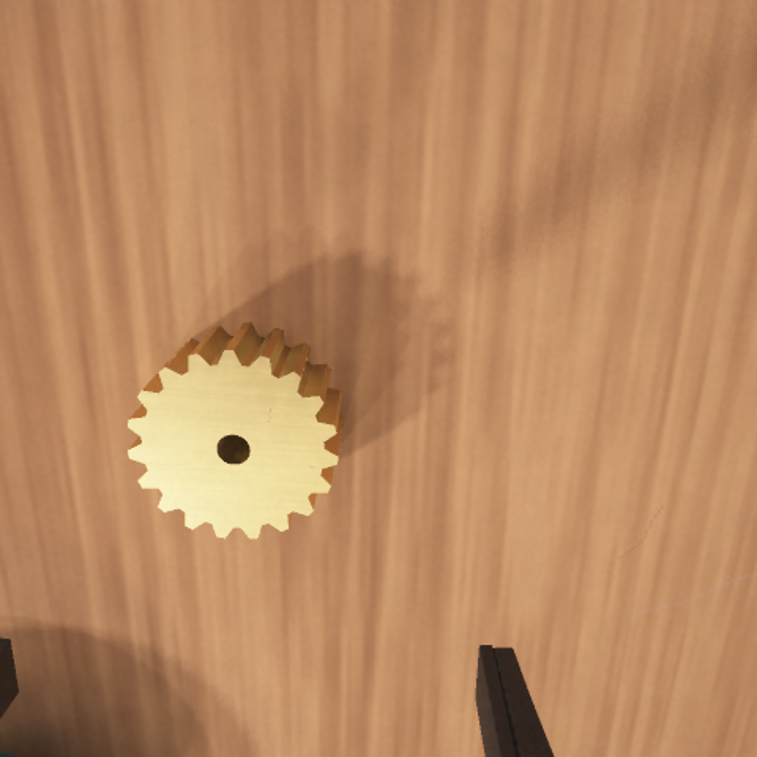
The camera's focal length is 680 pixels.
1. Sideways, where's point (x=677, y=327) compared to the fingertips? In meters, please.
0.091 meters to the right
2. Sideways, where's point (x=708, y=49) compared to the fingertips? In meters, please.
0.089 meters to the right
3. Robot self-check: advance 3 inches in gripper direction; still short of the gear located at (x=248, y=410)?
No
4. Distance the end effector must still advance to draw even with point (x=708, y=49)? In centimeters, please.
6.1 centimeters
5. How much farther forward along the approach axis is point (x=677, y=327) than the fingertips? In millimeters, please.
64 millimeters
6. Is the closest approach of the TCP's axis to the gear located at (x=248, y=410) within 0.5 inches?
No
